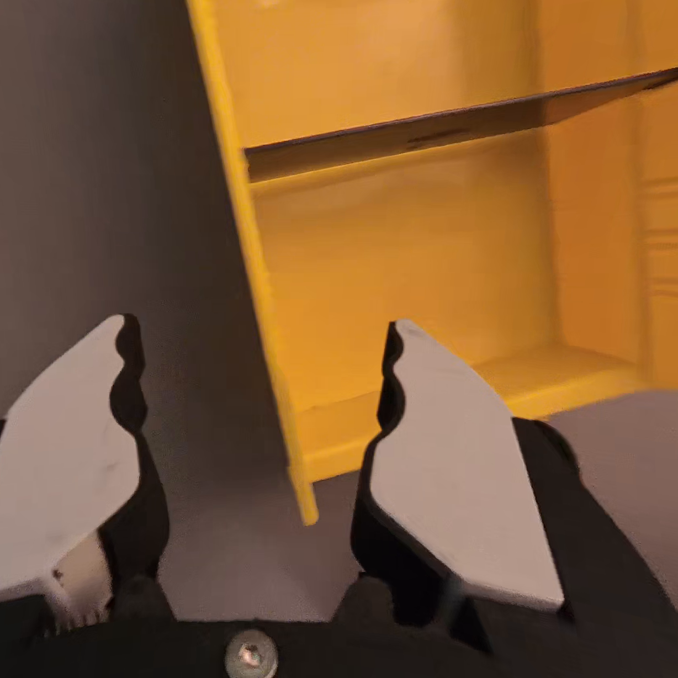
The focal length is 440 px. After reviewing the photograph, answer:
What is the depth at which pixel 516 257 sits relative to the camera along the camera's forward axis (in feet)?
0.954

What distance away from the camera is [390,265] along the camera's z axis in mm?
265

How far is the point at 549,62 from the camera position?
27.1cm

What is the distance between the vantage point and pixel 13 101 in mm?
189

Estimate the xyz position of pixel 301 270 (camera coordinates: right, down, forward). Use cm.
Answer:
(-2.5, -3.7, 24.8)

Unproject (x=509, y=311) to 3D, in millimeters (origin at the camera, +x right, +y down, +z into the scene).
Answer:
(98, -16, 296)

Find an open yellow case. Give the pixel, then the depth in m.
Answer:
(395, 19), 0.245 m

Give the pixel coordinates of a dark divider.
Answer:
[481, 116]

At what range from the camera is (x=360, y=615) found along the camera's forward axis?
0.188 feet

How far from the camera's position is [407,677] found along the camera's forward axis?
5.0 centimetres

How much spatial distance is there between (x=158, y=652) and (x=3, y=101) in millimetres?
248

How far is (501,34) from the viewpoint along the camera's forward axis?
26.6 centimetres

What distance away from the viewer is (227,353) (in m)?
0.243
